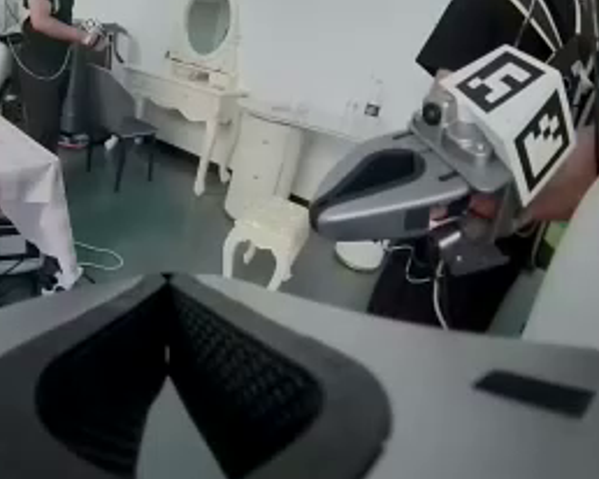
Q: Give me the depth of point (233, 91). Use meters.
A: roughly 2.331 m
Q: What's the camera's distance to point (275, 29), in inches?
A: roughly 87.1 in
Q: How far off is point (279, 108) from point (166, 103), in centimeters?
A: roughly 87.2 cm
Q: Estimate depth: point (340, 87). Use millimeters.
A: roughly 2293 mm
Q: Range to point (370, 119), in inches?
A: roughly 88.5 in
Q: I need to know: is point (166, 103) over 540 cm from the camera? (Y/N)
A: N
